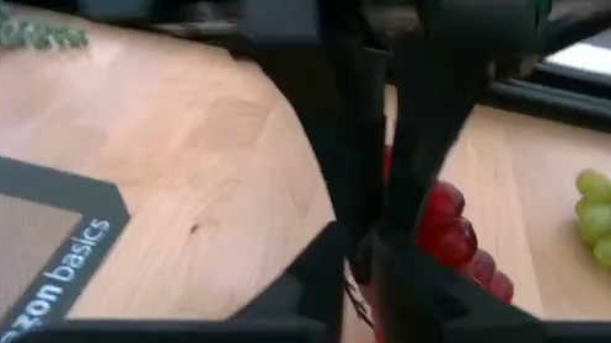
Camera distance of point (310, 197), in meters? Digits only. 0.254
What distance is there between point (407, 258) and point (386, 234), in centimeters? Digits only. 1.7
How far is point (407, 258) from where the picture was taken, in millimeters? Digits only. 82
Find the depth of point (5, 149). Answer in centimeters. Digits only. 25.7
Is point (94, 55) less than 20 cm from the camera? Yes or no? no
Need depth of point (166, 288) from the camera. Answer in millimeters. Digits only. 201
